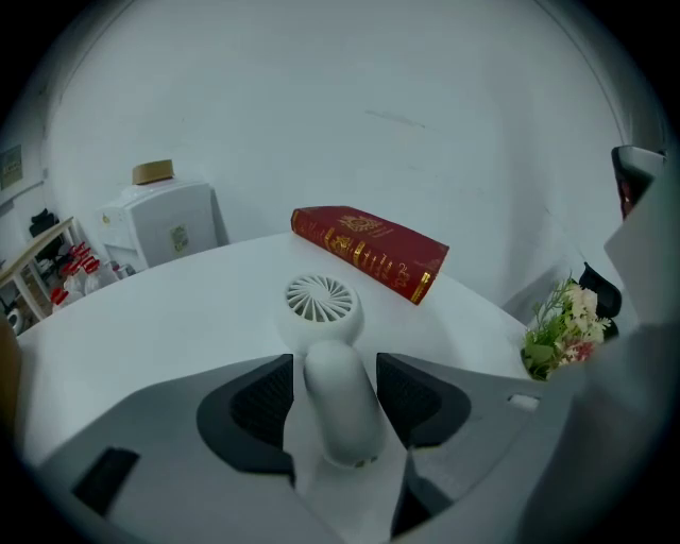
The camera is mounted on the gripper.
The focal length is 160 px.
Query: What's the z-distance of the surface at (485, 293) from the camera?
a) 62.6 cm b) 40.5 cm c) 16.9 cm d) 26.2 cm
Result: a) 62.6 cm
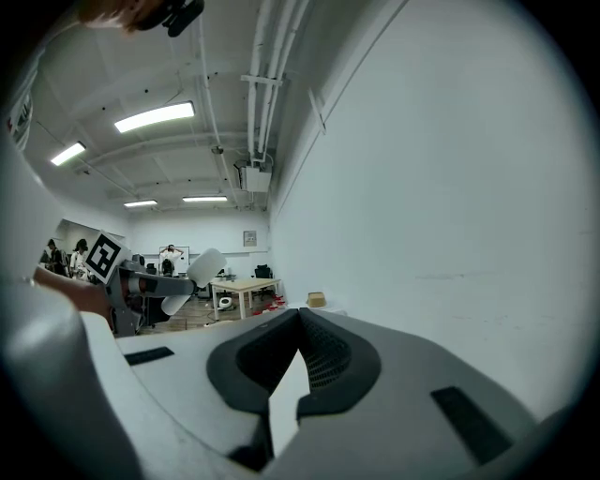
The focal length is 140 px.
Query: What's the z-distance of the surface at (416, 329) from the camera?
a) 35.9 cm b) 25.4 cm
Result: a) 35.9 cm
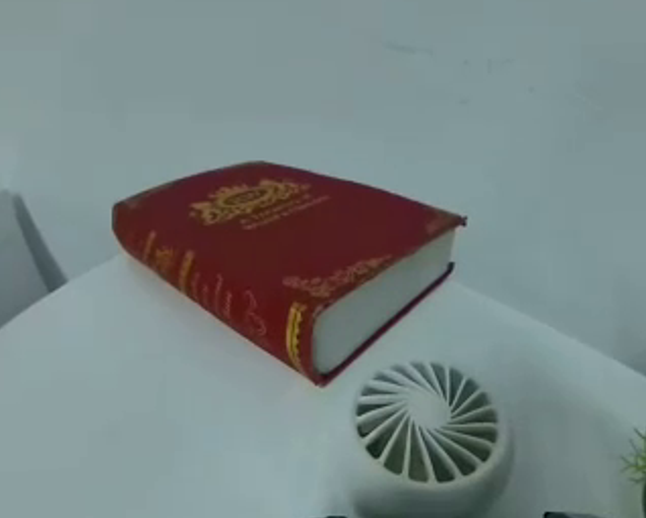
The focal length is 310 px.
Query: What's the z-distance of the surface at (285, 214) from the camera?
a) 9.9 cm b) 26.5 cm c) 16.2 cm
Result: b) 26.5 cm
